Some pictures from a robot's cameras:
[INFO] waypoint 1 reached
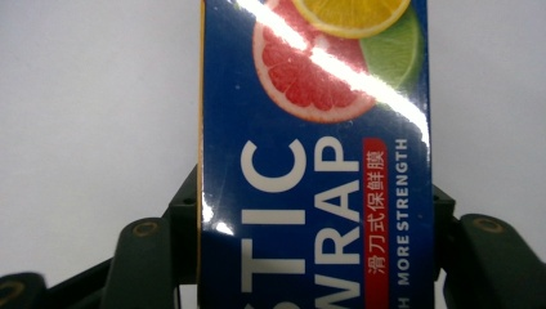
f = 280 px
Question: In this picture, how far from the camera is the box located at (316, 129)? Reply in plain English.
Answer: It's 0.057 m away.

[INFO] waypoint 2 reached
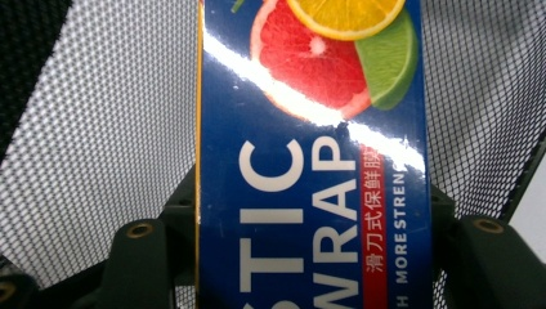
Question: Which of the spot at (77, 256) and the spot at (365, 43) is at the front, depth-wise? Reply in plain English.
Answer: The spot at (365, 43), I think.

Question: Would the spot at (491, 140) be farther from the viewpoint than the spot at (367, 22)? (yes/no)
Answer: Yes.

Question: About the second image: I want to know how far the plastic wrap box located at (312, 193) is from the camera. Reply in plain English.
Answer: Roughly 0.056 m from the viewpoint.

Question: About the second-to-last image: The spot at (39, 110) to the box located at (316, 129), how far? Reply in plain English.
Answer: 0.144 m

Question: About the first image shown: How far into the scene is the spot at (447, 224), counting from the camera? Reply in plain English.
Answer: It's about 0.066 m away.

